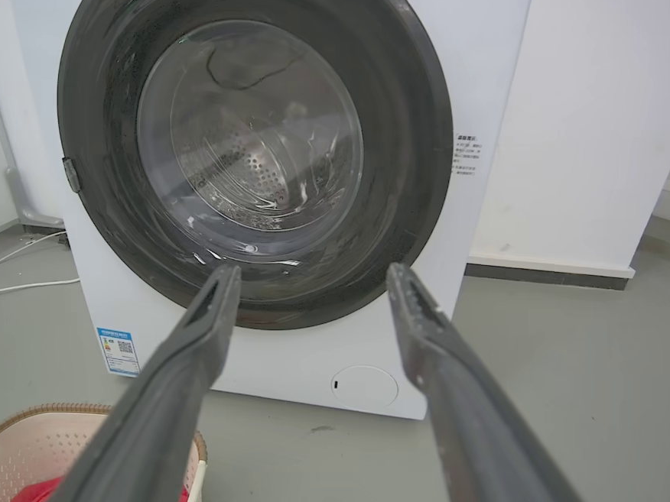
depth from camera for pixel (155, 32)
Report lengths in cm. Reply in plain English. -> About 42.0 cm from the camera.
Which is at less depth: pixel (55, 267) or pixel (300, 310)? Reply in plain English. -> It's pixel (300, 310).
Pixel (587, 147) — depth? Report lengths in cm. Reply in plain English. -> 100.8 cm, roughly.
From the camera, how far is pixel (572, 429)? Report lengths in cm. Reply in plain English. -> Looks like 75.2 cm.
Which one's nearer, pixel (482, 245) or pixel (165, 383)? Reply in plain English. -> The closer one is pixel (165, 383).
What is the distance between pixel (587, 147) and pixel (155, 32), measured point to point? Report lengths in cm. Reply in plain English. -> Estimated: 104.1 cm.
